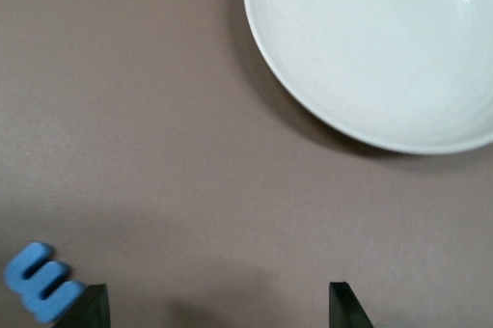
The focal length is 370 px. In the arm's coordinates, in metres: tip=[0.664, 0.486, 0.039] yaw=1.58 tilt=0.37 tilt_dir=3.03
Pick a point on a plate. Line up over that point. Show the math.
Plate: at (403, 29)
Going straight down, the gripper lands at: (220, 280)
Offset right in the image ≈ 0.119 m
Offset up in the image ≈ 0.154 m
Image right, in the arm's axes = (cos(yaw), sin(yaw)) = (cos(1.58), sin(1.58)) = (-0.009, 1.000)
Image up, in the arm's axes = (-sin(yaw), cos(yaw)) = (-1.000, -0.009)
Move = offset right × image right + offset up × image up = 0.119 × (-0.009, 1.000) + 0.154 × (-1.000, -0.009) = (-0.155, 0.118) m
Target = tip + move = (0.664, 0.486) + (-0.155, 0.118) = (0.509, 0.604) m
Length of the move = √((-0.155)² + 0.118²) = 0.195 m
Lined up already (within 0.02 m)? 0.195 ≥ 0.02, so no
